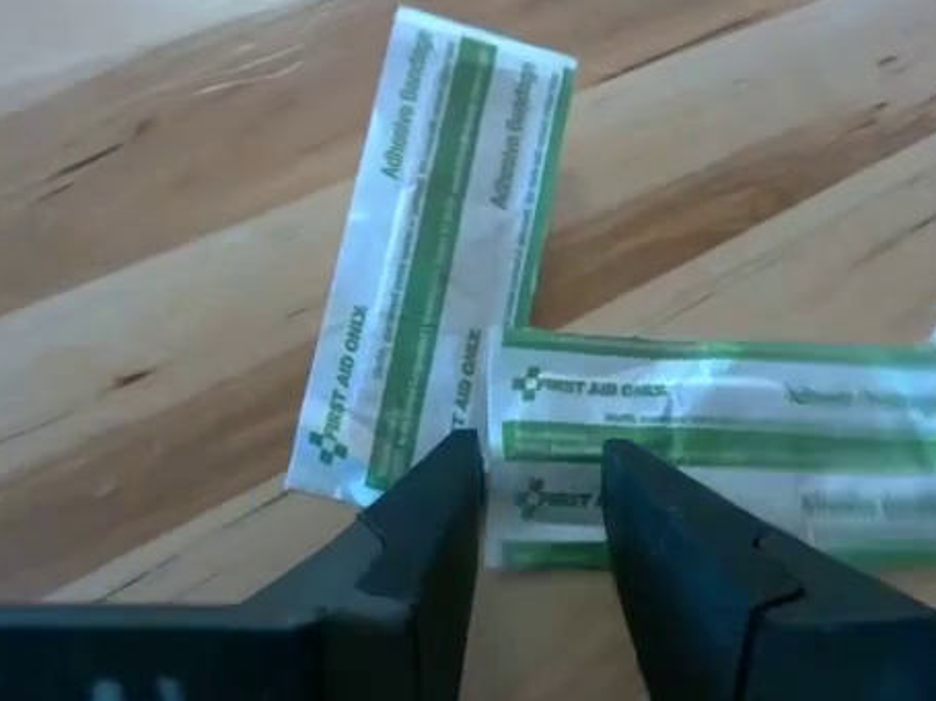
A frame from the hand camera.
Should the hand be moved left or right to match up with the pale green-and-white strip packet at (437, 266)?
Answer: left
